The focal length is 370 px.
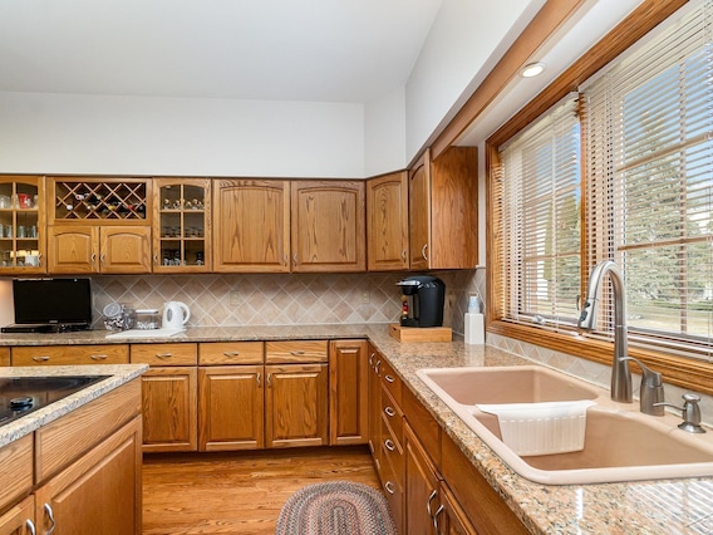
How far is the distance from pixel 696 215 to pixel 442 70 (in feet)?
4.25

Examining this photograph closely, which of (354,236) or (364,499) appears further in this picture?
(354,236)

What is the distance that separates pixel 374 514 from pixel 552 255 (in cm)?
161

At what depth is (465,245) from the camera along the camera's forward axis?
2.26m

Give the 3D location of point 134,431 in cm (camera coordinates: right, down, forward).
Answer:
(-91, 67, 153)

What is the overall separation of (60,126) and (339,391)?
2.91m

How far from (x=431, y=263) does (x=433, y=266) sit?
27 mm

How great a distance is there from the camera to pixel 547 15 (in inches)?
42.8

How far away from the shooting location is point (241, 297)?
124 inches

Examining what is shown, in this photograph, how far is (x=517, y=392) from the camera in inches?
60.6

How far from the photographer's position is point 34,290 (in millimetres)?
2806

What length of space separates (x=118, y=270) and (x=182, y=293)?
50cm

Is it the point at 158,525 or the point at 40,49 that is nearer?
the point at 158,525

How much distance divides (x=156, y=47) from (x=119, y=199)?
116 cm

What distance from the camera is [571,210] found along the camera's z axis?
1540 mm

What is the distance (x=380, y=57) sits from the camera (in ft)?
7.86

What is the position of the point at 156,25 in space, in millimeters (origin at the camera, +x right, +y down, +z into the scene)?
(-1111, -1340, 2072)

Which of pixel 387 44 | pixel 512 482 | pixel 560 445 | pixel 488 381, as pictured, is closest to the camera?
pixel 512 482

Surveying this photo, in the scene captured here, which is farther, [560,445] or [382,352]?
[382,352]

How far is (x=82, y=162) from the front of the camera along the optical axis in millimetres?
2861

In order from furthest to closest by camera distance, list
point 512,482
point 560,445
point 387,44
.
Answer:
1. point 387,44
2. point 560,445
3. point 512,482

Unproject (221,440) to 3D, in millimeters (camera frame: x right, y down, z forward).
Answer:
(-932, 1192, 2578)

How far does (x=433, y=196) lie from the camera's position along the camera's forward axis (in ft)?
7.39
